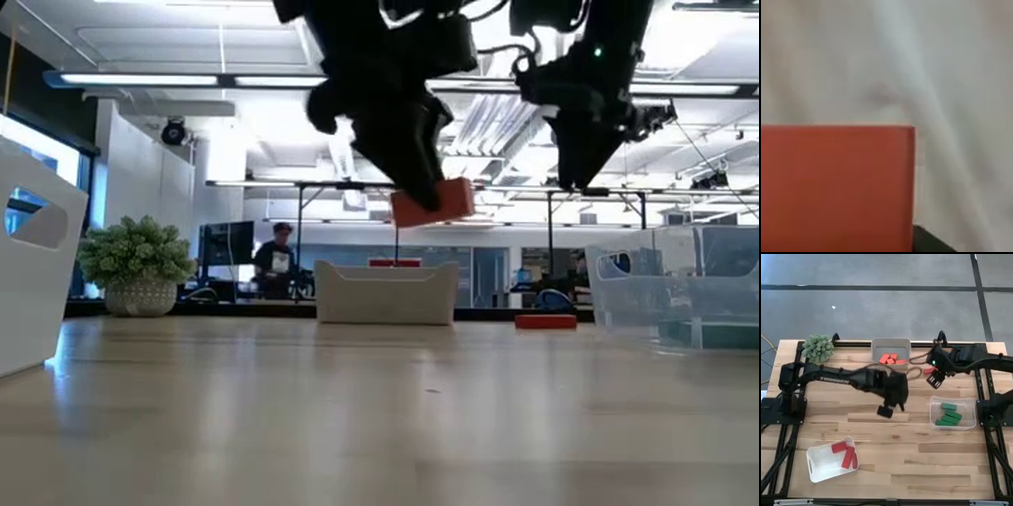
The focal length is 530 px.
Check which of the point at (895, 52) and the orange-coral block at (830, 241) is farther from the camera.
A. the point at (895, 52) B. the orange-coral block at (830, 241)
A
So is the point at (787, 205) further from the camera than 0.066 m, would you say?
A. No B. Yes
B
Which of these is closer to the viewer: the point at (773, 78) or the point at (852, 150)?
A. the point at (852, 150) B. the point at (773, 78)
A
